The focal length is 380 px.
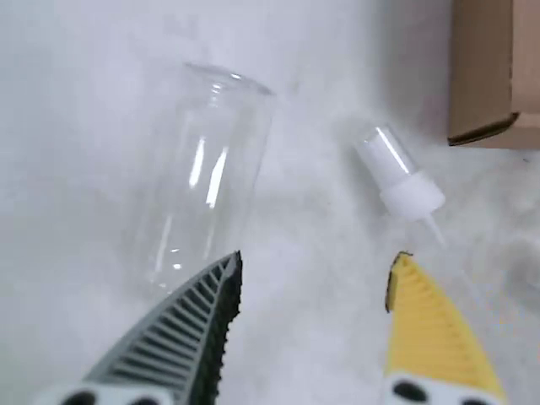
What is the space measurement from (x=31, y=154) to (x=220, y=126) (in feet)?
0.314

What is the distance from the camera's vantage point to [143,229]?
18.6 cm

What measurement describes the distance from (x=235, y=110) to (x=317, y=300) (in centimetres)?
9.8

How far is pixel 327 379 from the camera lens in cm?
18.2

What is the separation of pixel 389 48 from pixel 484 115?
5.8cm

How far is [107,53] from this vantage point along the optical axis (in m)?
0.186

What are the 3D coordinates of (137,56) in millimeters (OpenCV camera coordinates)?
(-64, -72, 185)

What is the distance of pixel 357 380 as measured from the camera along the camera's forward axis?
7.11 inches

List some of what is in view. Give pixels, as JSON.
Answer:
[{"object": "clear cylindrical bottle", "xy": [212, 177]}]

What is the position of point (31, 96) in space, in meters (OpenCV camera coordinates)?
(-0.118, -0.054, 0.189)

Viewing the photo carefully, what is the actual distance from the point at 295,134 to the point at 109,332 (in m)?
0.134

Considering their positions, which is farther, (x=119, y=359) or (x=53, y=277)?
(x=53, y=277)

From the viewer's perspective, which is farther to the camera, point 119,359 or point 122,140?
point 122,140

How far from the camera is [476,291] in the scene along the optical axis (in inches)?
6.93

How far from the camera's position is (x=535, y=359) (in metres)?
0.174

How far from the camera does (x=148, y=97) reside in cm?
18.4

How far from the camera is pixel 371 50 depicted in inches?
6.96
